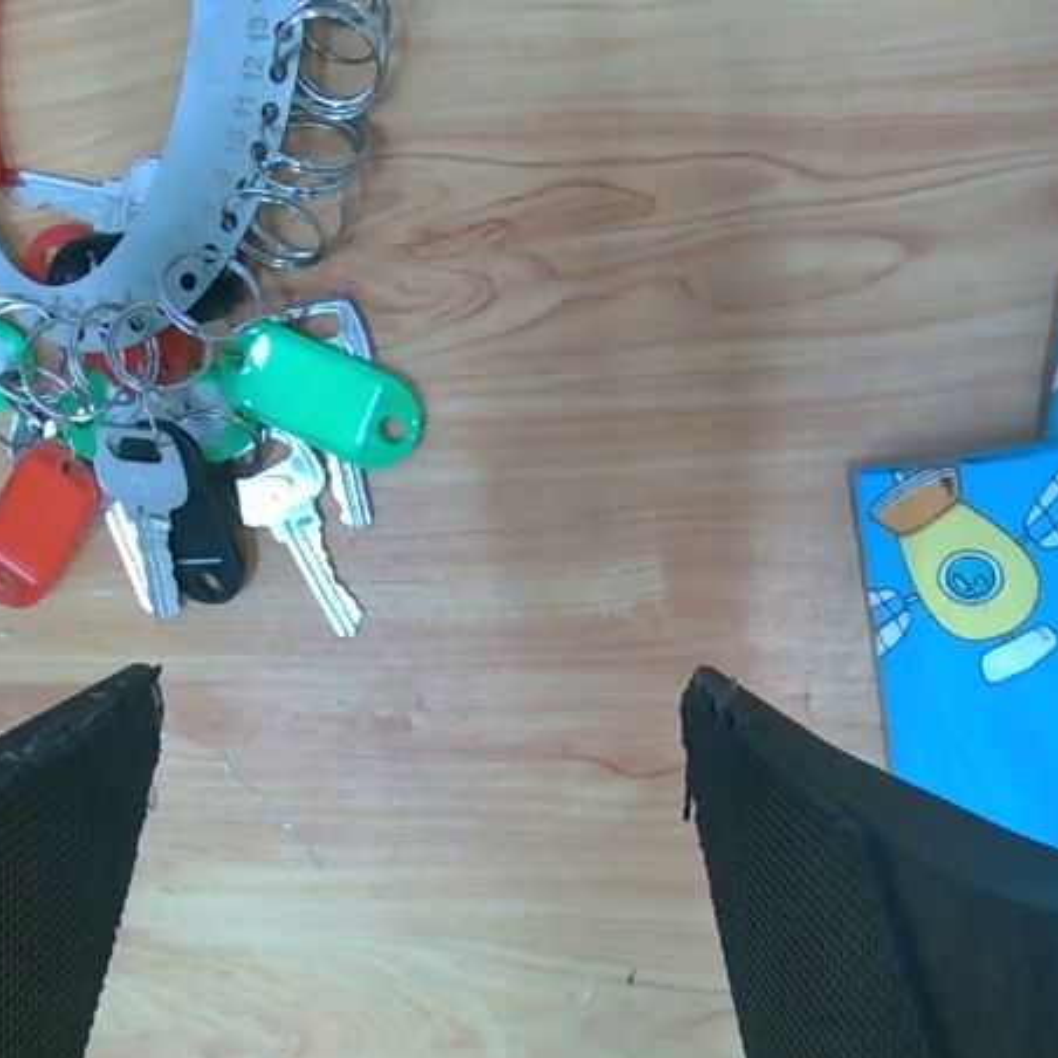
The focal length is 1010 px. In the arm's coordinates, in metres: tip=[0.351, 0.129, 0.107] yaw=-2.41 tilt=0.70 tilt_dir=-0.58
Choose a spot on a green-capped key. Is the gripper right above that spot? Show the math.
Green-capped key: at (284, 375)
Where the gripper would land: (515, 569)
Offset right in the image ≈ -0.051 m
Offset up in the image ≈ 0.044 m
Image right, in the arm's axes = (cos(yaw), sin(yaw)) = (cos(-2.41), sin(-2.41)) = (-0.744, -0.668)
Image up, in the arm's axes = (-sin(yaw), cos(yaw)) = (0.668, -0.744)
Move = offset right × image right + offset up × image up = -0.051 × (-0.744, -0.668) + 0.044 × (0.668, -0.744) = (0.067, 0.001) m
Goal = tip + move = (0.351, 0.129) + (0.067, 0.001) = (0.418, 0.130) m
Length of the move = √(0.067² + 0.001²) = 0.067 m
Lined up (within 0.02 m)? 0.067 ≥ 0.02, so no
